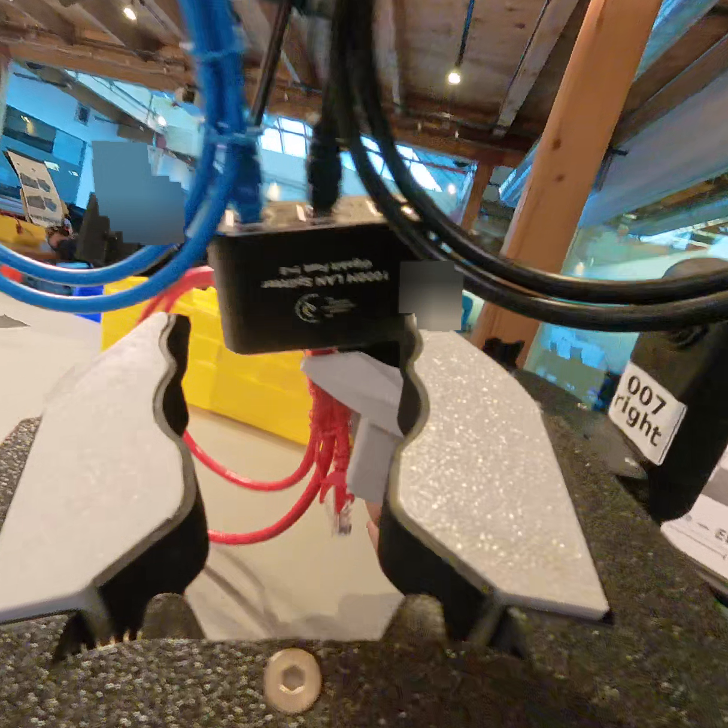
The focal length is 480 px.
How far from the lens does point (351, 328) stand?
0.564 ft

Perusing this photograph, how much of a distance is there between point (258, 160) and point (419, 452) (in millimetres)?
85

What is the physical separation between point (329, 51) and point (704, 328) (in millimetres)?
170

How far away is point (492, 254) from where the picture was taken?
137mm

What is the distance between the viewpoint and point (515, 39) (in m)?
4.429

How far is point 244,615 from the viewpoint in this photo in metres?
0.236

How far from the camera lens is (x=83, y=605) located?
0.057 m

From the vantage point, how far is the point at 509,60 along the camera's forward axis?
15.696 ft

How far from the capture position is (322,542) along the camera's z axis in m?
0.325

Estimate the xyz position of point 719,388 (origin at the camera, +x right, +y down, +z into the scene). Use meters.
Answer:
(0.130, 0.009, 0.203)

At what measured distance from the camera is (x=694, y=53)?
406.0 centimetres

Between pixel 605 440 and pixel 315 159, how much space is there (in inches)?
6.96

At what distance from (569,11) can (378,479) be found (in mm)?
4263

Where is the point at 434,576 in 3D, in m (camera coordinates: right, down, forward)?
(0.009, 0.030, 0.071)

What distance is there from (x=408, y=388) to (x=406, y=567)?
38mm

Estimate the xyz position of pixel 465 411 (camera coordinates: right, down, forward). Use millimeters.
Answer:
(18, 9, 95)

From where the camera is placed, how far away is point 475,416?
93 millimetres
